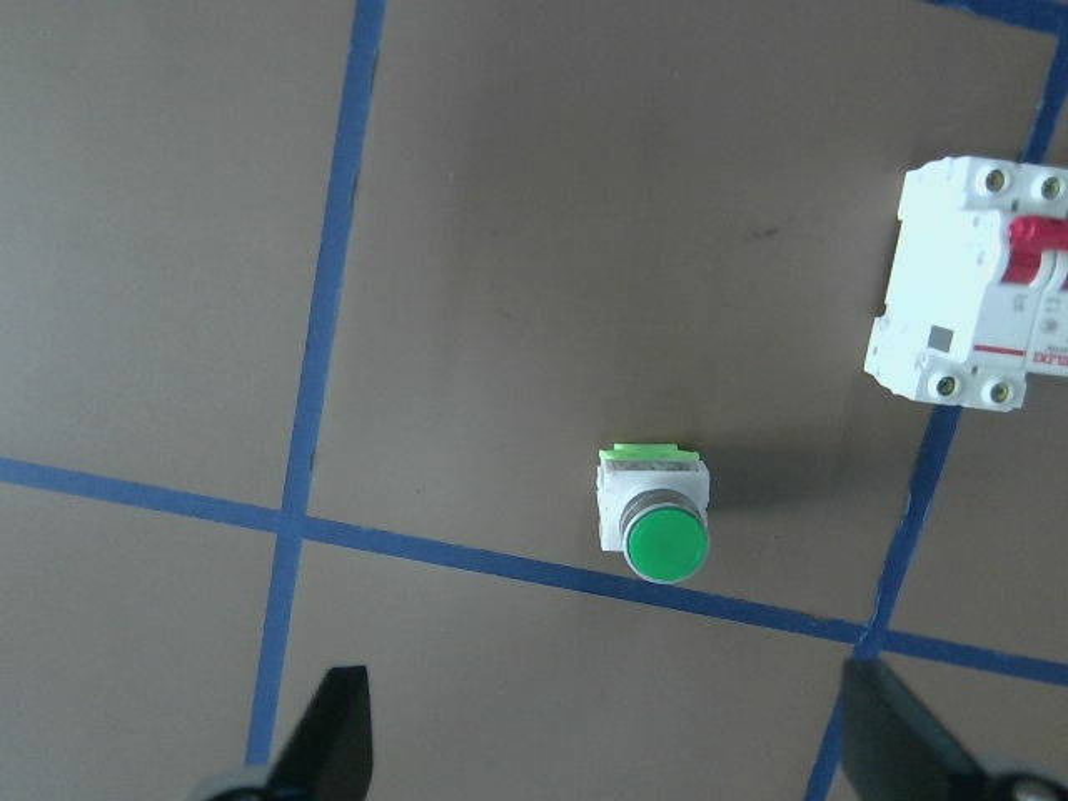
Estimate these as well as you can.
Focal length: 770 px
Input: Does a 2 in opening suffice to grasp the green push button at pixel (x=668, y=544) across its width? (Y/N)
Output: Y
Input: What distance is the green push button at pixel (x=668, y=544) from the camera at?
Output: 9.6 in
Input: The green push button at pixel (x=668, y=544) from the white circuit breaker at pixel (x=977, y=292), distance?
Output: 4.7 in
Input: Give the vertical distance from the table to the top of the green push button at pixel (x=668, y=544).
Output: 2.5 in
